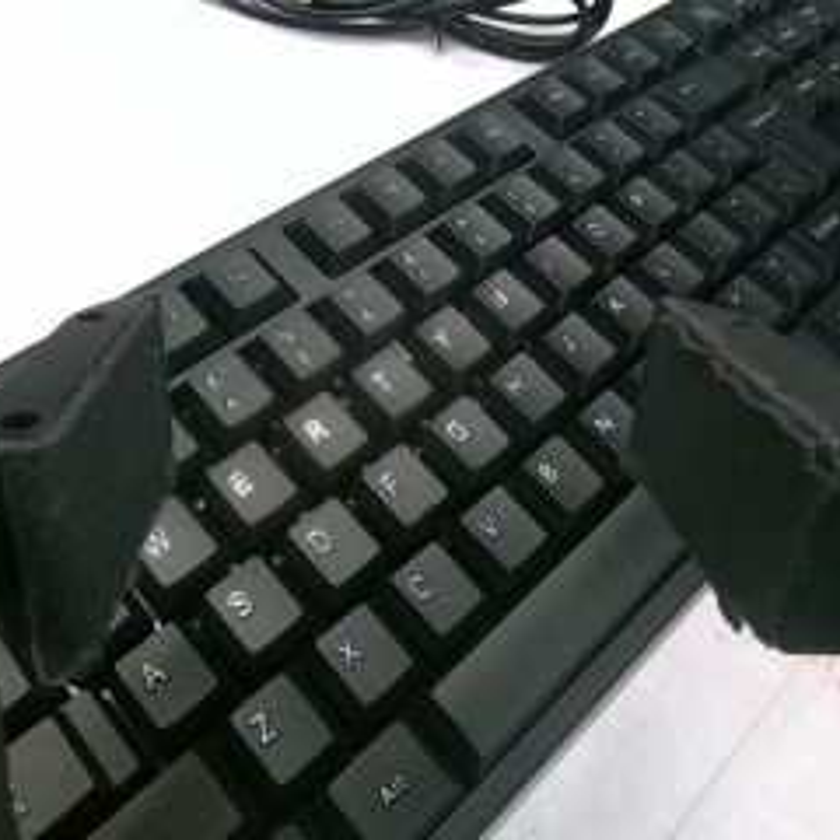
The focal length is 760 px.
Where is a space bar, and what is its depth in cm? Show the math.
Location: (505, 684)
Opposite edges: (524, 603), (584, 662)
Size in the image = √((584 − 524)² + (662 − 603)²) = 84 px
Physical size ≈ 1.5 cm
Depth = focal length × physical size ÷ size in the image = 760 × 1.5 ÷ 84 = 13.6 cm
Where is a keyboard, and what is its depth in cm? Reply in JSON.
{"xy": [418, 575], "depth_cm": 14.4}
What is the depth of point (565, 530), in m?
0.15
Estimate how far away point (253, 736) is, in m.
0.13
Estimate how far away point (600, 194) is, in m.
0.20
